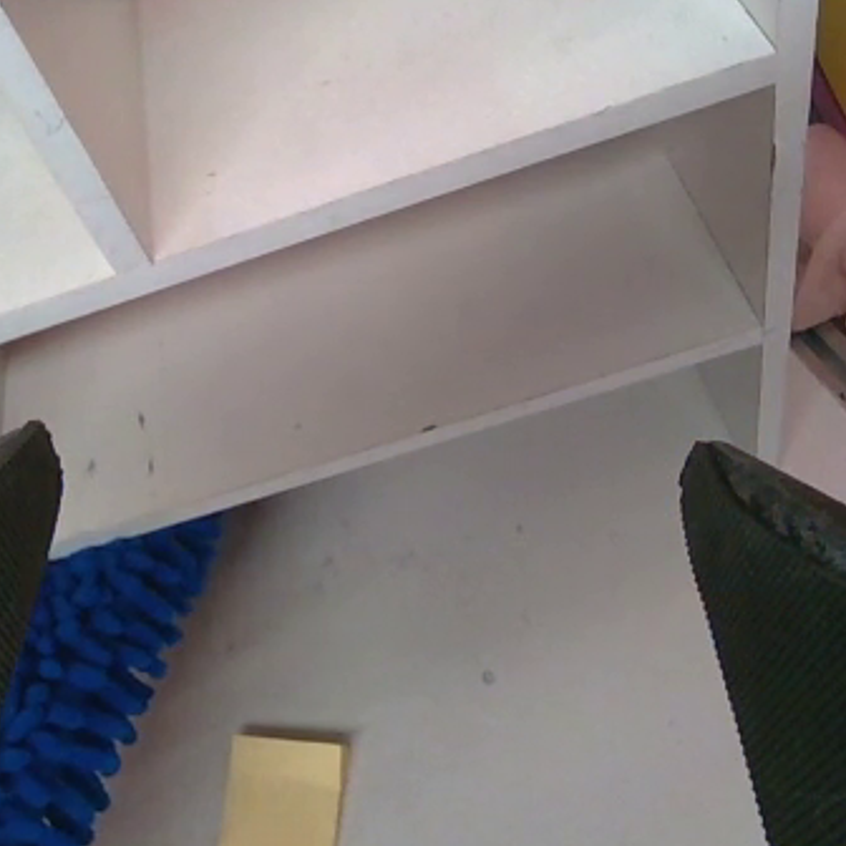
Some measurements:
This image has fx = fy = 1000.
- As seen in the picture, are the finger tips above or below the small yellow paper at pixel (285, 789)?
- above
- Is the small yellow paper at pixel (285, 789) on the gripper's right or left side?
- left
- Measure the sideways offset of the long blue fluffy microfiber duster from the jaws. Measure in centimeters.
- left 10.7 cm
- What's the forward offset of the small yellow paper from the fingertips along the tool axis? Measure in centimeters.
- roughly 4.4 cm
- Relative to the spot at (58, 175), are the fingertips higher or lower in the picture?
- lower
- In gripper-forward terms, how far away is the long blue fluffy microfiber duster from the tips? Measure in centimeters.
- roughly 9.1 cm
